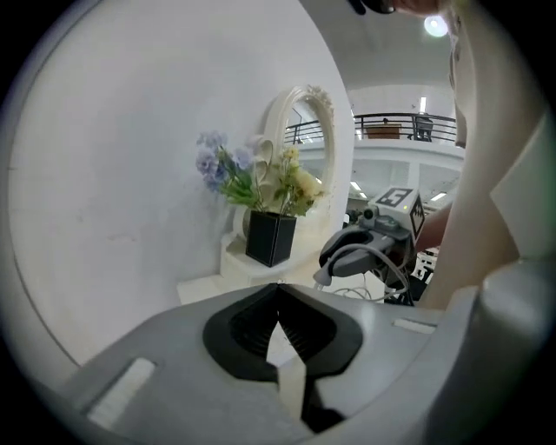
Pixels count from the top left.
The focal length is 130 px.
I'd like the distance from the camera to pixel (x=314, y=159). Answer in centimetres. Return JSON.
Answer:
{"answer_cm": 66.9}
i need the depth for pixel (x=373, y=231)
Answer in centimetres. Return JSON.
Answer:
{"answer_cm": 18.4}
Does pixel (x=260, y=114) appear deeper in the image than pixel (x=344, y=206)? Return JSON.
Answer:
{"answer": false}
In this photo, does pixel (x=170, y=219) lie less than 50 centimeters from the point the shot was taken from? Return JSON.
Answer:
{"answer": true}
For this photo, is pixel (x=245, y=237) or pixel (x=334, y=183) closer to the camera? Return JSON.
Answer:
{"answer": "pixel (x=245, y=237)"}
If I drew a straight line from pixel (x=245, y=237) to pixel (x=170, y=219), how long would it be? Answer in centimetres. Return JSON.
Answer:
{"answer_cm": 19.9}
What's the distance between pixel (x=334, y=183) and pixel (x=344, y=206)? Answer in centimetres. Return JSON.
Answer:
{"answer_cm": 51.3}
